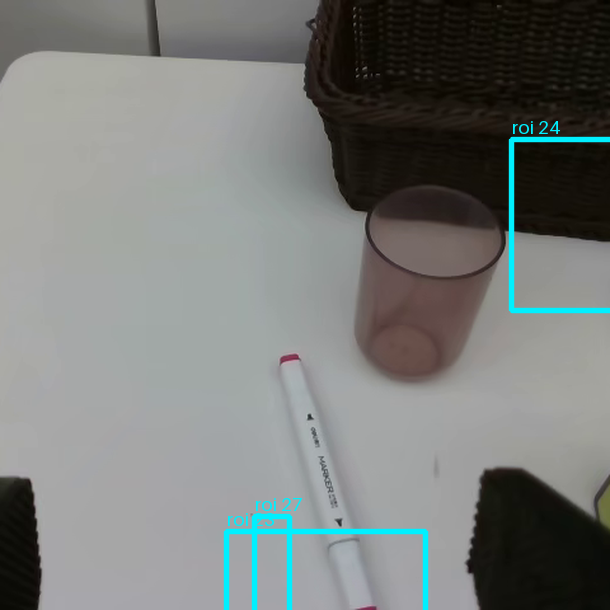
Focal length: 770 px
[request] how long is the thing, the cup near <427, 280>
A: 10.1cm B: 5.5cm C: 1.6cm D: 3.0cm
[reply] A
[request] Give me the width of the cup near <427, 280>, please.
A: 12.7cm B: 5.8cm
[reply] B
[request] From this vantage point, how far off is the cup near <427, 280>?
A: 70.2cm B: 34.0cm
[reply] B
